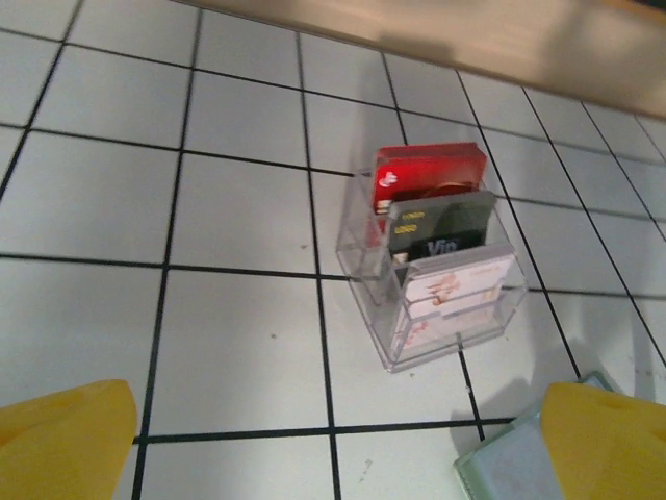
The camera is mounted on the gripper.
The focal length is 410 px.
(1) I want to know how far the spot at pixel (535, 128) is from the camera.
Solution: ~484 millimetres
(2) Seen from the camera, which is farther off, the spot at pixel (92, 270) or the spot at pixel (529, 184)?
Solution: The spot at pixel (529, 184)
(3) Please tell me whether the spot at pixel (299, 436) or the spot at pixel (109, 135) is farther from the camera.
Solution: The spot at pixel (109, 135)
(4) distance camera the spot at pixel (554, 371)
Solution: ~304 millimetres
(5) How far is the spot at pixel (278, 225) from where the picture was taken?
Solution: ~299 millimetres
